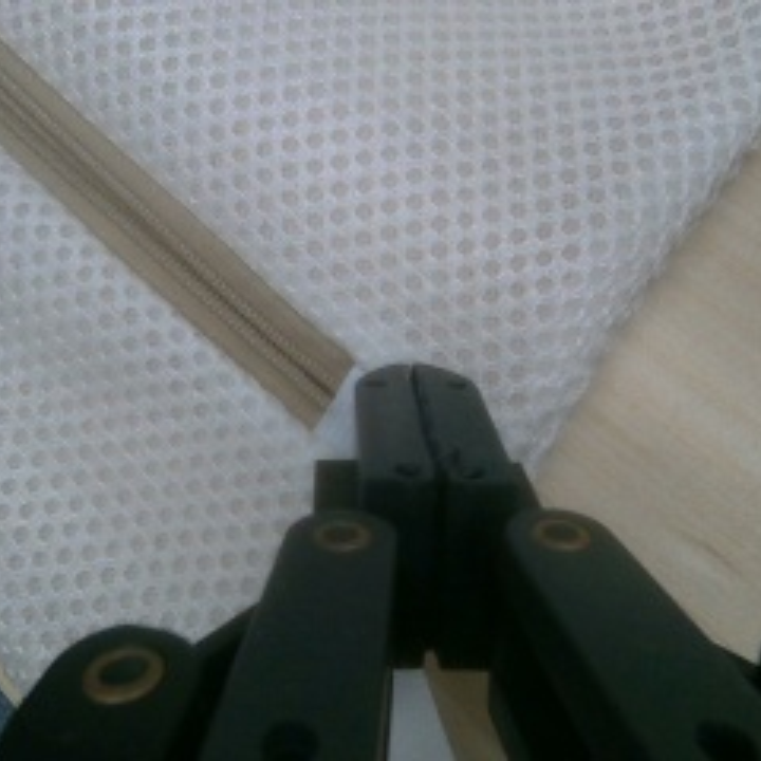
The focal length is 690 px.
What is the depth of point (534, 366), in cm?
9.2
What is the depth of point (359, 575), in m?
0.06
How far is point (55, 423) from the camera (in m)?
0.10
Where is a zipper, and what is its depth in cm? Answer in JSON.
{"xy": [144, 226], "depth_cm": 12.0}
